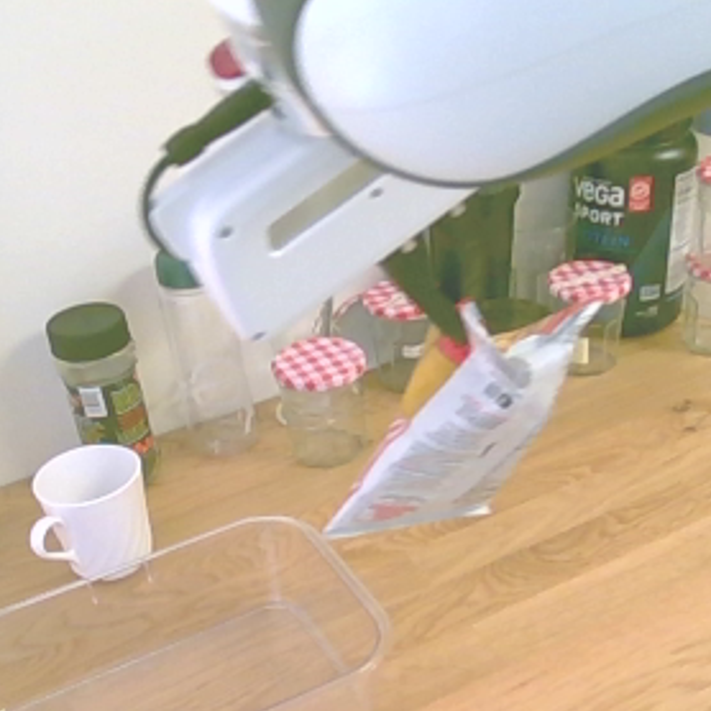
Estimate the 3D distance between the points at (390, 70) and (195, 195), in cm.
17.8
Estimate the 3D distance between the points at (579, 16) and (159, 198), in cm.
21.3
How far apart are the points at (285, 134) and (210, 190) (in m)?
0.04
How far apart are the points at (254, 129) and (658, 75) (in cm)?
20.1
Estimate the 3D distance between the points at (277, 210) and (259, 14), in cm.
8.0
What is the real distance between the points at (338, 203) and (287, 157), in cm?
3.5
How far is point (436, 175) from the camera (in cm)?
24.7
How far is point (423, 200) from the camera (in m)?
0.43
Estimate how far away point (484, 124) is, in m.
0.22
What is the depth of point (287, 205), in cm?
39.4
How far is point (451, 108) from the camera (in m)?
0.22
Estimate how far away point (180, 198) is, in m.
0.38
